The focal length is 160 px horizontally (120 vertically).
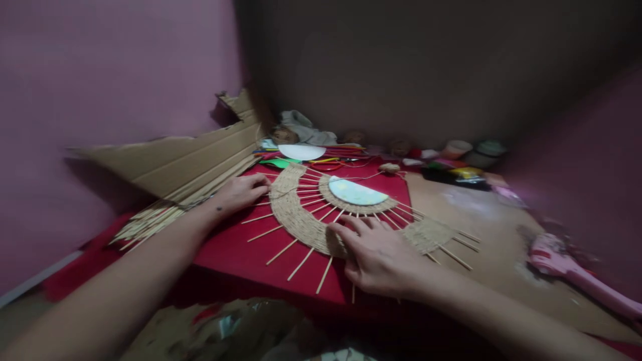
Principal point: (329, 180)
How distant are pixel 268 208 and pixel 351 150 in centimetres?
33.5

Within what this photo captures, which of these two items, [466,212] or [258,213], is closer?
[258,213]

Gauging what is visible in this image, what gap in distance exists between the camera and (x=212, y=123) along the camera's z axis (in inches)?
13.50

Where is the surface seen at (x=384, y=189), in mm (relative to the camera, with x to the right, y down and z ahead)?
(133, 30, 383)

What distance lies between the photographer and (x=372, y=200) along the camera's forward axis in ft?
1.059

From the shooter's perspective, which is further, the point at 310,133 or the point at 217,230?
the point at 310,133

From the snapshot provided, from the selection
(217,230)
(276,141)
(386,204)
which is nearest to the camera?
(217,230)

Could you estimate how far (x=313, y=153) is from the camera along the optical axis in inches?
17.94

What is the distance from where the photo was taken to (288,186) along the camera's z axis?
344 mm

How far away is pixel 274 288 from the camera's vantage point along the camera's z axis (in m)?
0.205

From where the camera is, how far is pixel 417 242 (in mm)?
259

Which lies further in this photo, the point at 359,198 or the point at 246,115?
the point at 246,115

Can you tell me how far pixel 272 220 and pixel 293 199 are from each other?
0.063 metres

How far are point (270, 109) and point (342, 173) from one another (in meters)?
0.363

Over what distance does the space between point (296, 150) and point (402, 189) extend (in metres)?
0.312

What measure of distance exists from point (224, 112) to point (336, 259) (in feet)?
1.491

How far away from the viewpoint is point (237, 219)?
0.277 m

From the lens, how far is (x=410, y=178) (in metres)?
0.424

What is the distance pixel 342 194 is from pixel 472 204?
11.72 inches

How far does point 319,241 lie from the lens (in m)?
0.250

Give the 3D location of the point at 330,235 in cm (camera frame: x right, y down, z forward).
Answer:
(0.1, 12.0, 25.9)

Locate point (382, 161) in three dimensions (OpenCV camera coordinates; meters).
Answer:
(0.163, -0.077, 0.486)

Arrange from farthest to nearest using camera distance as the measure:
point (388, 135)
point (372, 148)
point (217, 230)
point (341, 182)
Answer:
point (388, 135), point (372, 148), point (341, 182), point (217, 230)
